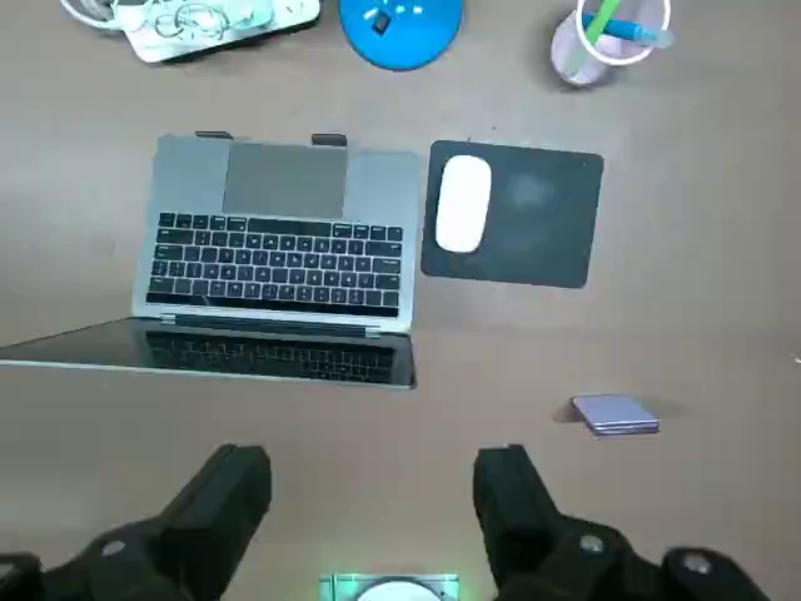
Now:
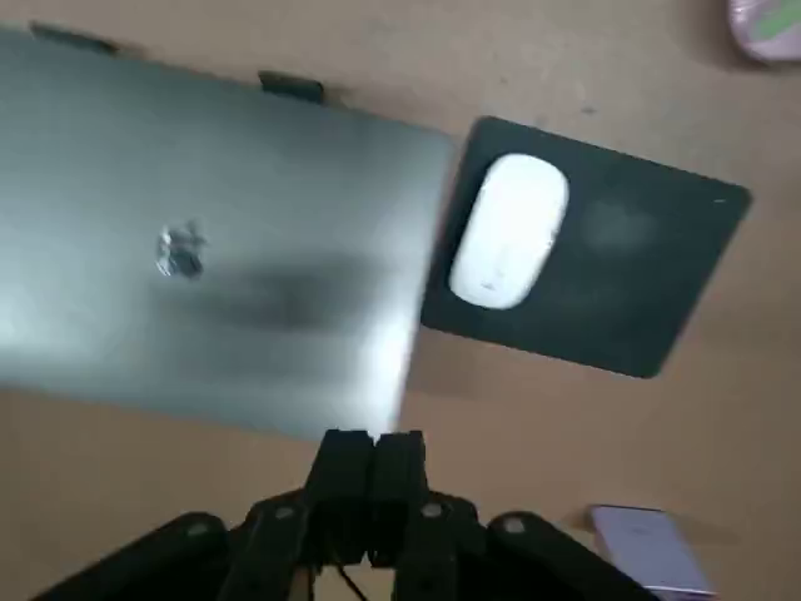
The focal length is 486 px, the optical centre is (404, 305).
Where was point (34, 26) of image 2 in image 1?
[196, 132]
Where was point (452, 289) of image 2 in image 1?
[438, 244]
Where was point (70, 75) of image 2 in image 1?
[215, 152]
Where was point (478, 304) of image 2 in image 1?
[455, 251]
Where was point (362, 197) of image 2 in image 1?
[374, 189]
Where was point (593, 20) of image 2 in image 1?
[483, 82]
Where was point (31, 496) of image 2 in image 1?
[171, 456]
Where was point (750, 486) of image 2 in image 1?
[681, 362]
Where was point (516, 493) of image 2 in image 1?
[514, 397]
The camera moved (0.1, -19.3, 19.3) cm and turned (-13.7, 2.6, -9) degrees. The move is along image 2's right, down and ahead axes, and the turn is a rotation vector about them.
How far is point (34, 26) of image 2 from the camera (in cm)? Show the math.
Match in image 1: (196, 132)
Lens distortion: small
Corrected for the turn = (196, 132) rotated by (13.7, -2.6, 9) degrees = (183, -59)
Parallax in x = 183 - 34 = 149 px
Pixels from centre = 183 - 404 = -221 px
Depth = (focal length · move right - pixels from centre · move ahead) / parallax = (486 · 0.1 - (-221) · 19.3) / 149 = (48.6 - (-4265.3)) / 149 = 4313.9 / 149 = 29.0 cm
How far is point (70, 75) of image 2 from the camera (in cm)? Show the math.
Match in image 1: (215, 152)
Lens distortion: small
Corrected for the turn = (215, 152) rotated by (13.7, -2.6, 9) degrees = (204, -29)
Parallax in x = 204 - 70 = 134 px
Pixels from centre = 204 - 404 = -200 px
Depth = (focal length · move right - pixels from centre · move ahead) / parallax = (486 · 0.1 - (-200) · 19.3) / 134 = (48.6 - (-3860)) / 134 = 3908.6 / 134 = 29.2 cm
